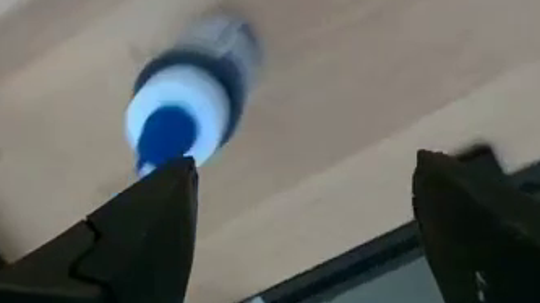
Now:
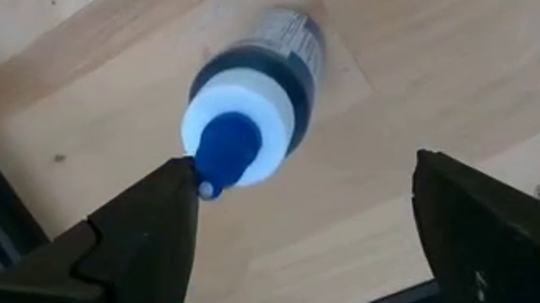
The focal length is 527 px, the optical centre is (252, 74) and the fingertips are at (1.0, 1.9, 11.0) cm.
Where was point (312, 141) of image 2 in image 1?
[244, 129]
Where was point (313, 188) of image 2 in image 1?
[244, 170]
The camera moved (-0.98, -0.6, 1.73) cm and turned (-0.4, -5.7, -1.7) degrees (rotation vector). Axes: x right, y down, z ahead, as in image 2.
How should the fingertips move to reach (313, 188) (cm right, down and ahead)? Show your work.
In image 1: (244, 170)
Lens distortion: small
Without the rotation = (244, 170) rotated by (0.4, 5.7, 1.7) degrees = (294, 167)
Shift in y = 167 − 188 = -21 px
Pixels from centre = 167 − 74 = 93 px
Depth = (focal length × move down − pixels from centre × move ahead) ÷ shift = (527 × (-0.6) − 93 × 1.73) ÷ (-21) = (-316.2 − 160.89) ÷ (-21) = -477.09 ÷ (-21) = 22.7 cm
Right of the camera = (x − centre x) × depth ÷ focal length = (313 − 252) × 22.7 ÷ 527 = 2.6 cm
Down from the camera = (y − centre y) × depth ÷ focal length = (188 − 74) × 22.7 ÷ 527 = 4.9 cm
From the fingertips = (right, down, depth) − fingertips = (2.6, 4.9, 22.7) − (1.0, 1.9, 11.0) = (1.6, 3.0, 11.7) cm
If I closed now, would that point be between the fingertips? no
